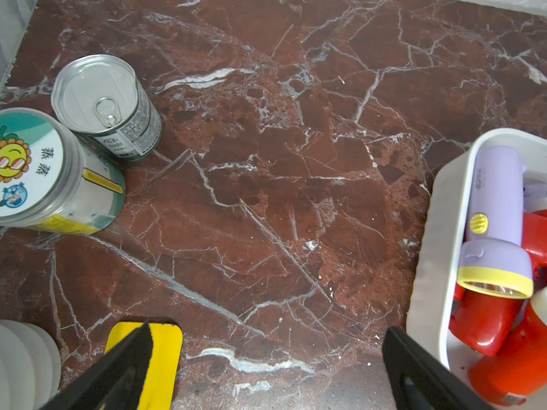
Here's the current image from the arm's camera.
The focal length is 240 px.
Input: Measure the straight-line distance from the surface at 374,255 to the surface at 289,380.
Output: Roughly 14.8 centimeters.
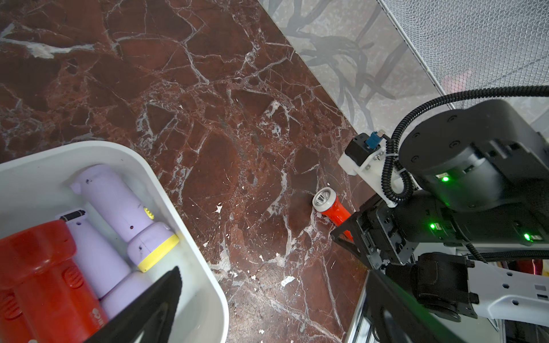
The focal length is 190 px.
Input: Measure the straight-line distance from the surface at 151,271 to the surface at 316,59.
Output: Roughly 60.1 centimeters.
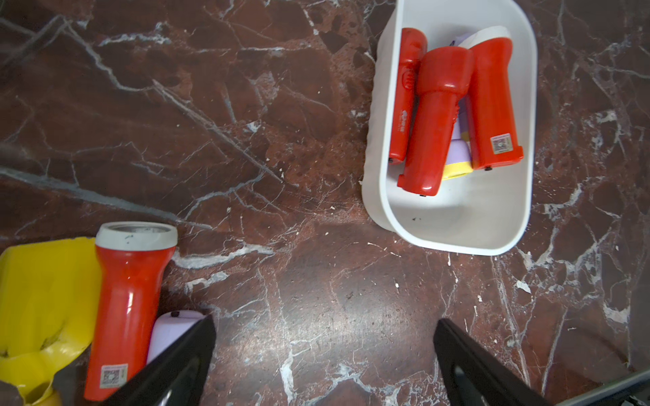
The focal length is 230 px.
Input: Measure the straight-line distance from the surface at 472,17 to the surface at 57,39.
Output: Roughly 39.3 centimeters.
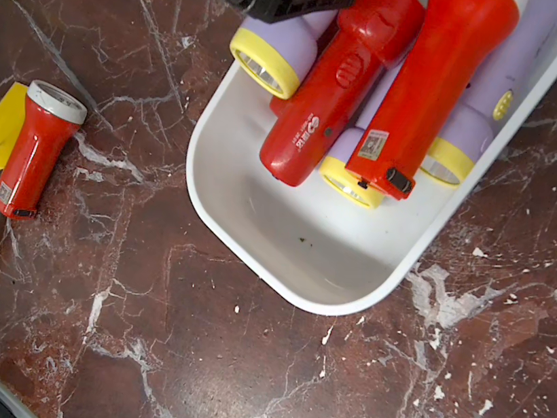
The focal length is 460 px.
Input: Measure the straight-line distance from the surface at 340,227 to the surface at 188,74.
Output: Roughly 18.7 centimeters.
